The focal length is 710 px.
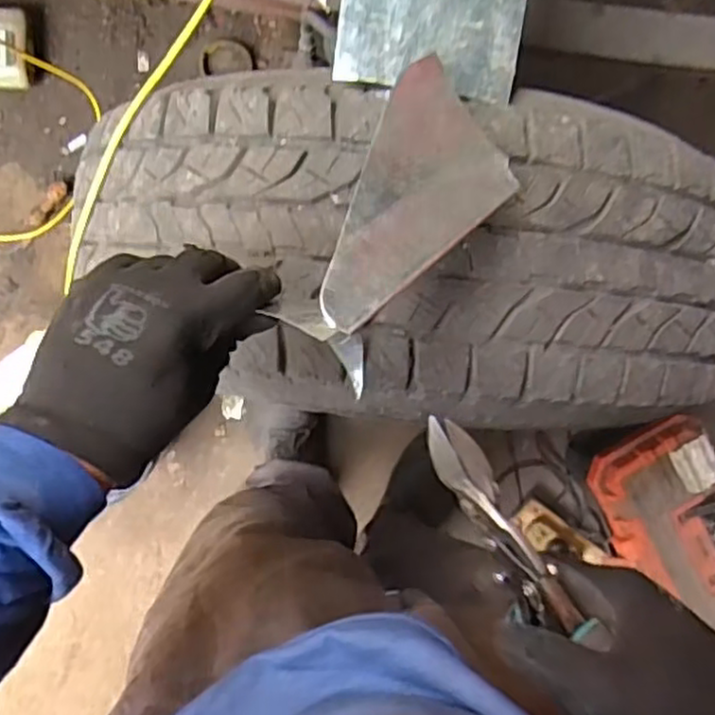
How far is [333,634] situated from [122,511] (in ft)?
2.966

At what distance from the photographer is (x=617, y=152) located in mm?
532

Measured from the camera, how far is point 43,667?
1.274 m

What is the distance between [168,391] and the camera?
1.169ft

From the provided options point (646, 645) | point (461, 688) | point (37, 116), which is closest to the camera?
point (646, 645)

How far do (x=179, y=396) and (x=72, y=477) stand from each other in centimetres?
6.3

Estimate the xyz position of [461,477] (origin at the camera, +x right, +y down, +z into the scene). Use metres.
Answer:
(0.057, 0.066, 0.389)

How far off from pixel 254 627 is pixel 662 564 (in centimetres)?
80.2

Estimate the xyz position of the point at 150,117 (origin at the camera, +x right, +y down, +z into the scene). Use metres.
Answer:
(-0.169, -0.196, 0.582)

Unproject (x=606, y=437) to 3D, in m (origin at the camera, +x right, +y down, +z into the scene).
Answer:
(0.424, 0.136, 1.210)

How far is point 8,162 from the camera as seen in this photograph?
3.873ft

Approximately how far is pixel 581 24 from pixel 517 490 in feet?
2.571

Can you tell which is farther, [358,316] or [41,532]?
[358,316]

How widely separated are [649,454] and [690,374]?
506 millimetres

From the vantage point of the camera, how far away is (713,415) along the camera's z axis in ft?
3.697

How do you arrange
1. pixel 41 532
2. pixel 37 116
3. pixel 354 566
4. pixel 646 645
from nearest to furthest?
pixel 41 532, pixel 646 645, pixel 354 566, pixel 37 116

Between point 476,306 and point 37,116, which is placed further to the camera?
point 37,116

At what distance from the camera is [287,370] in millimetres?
547

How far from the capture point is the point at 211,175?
0.540 metres

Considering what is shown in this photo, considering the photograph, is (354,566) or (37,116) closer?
(354,566)

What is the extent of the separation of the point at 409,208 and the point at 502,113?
0.142 m

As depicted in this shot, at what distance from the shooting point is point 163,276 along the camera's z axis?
37.3cm

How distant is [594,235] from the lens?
0.526 m
